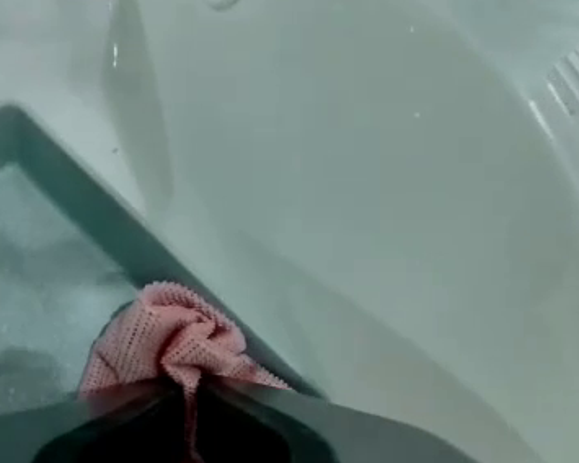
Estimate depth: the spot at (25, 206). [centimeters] 6.5 centimetres
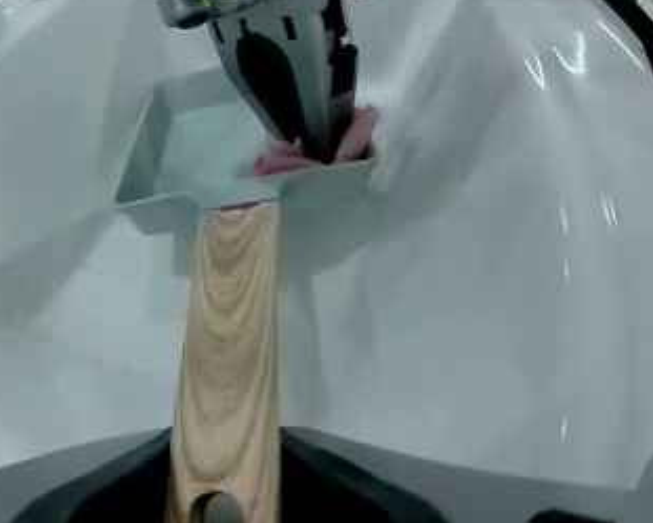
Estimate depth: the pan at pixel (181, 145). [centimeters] 25.5 centimetres
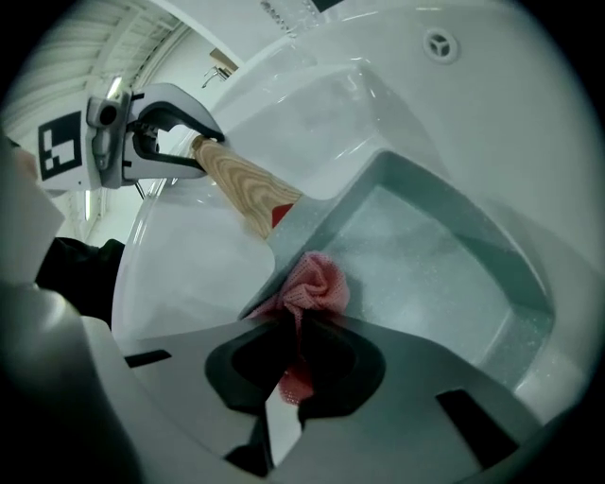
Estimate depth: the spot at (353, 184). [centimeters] 8.4 centimetres
